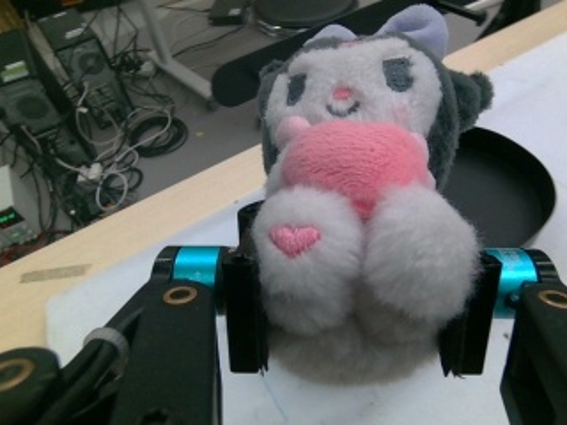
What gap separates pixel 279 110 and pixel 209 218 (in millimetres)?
315

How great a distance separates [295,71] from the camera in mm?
87

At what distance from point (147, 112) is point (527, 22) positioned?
1.364 m

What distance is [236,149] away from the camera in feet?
4.645

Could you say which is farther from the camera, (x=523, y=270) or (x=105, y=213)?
(x=105, y=213)

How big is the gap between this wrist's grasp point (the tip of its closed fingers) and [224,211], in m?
0.290

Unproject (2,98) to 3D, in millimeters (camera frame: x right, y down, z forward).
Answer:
(-840, -343, 1200)

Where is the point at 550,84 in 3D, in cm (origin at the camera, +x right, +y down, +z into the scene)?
(33.5, -16.2, 46.0)

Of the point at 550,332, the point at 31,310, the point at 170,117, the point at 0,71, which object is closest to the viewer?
the point at 550,332

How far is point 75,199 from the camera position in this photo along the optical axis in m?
1.328

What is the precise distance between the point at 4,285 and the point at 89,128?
4.281ft

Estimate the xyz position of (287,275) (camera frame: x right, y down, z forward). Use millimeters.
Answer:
(1, 11, 68)

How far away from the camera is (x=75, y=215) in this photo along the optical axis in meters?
1.293

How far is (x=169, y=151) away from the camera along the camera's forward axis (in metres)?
1.447

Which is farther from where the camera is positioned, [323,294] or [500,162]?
[500,162]

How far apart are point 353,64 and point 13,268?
17.47 inches

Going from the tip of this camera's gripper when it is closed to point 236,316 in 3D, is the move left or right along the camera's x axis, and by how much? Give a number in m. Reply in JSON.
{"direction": "left", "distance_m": 0.026}

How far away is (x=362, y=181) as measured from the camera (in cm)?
6.9

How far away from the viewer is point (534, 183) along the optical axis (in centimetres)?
35.5

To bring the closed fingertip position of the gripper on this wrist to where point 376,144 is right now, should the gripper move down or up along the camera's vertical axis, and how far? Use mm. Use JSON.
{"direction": "up", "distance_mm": 20}

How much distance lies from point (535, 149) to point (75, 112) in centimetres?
141.1

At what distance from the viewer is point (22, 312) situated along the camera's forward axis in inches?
14.63

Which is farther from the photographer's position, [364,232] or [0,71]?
[0,71]

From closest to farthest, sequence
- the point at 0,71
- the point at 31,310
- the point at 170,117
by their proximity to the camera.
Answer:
the point at 31,310 < the point at 0,71 < the point at 170,117

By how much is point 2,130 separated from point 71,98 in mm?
447

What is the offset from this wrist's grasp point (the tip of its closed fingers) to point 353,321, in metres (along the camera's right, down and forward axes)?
(-0.003, 0.013, -0.040)

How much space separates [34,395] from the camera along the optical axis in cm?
5.3
